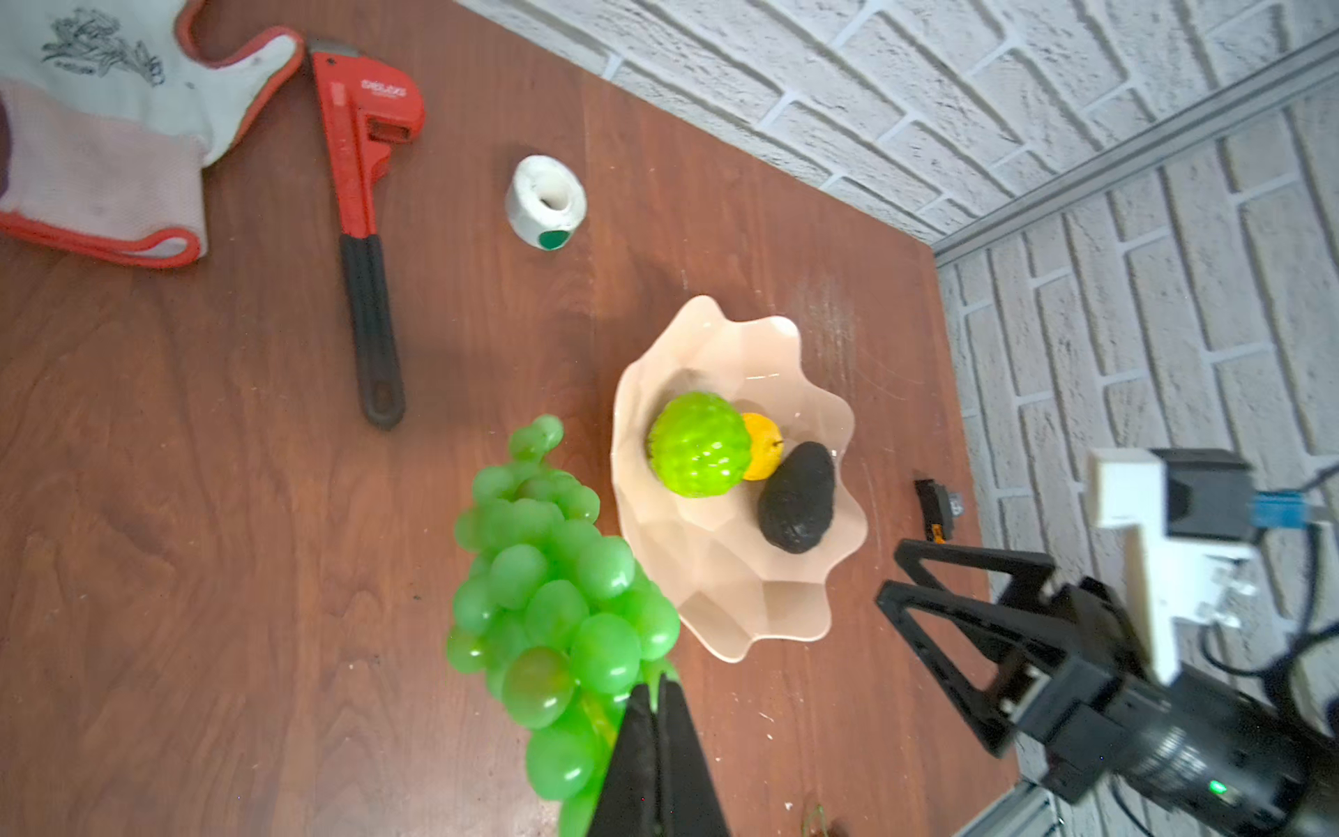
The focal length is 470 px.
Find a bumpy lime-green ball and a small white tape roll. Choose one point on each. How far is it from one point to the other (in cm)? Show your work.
Bumpy lime-green ball: pixel (699, 443), depth ≈ 32.4 cm
Small white tape roll: pixel (546, 196), depth ≈ 34.5 cm
Offset across the image ≈ 20.2 cm
Depth offset = 34.5 - 32.4 = 2.1 cm
Straight-line distance = √(offset across the image² + depth offset²) = √(20.2² + 2.1²) = 20.3 cm
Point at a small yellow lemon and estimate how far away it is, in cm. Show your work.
Position in the image: (764, 434)
Edges: (762, 416), (764, 479)
Size in pixels = √((764 - 762)² + (479 - 416)²) = 63 px
Real size ≈ 4.9 cm
Distance = focal length · real size / size in pixels = 470 · 4.9 / 63 = 36.6 cm
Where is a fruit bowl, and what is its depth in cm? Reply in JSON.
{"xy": [746, 591], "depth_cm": 37.1}
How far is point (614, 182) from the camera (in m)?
0.410
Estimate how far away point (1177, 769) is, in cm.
19.8
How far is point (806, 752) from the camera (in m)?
0.423
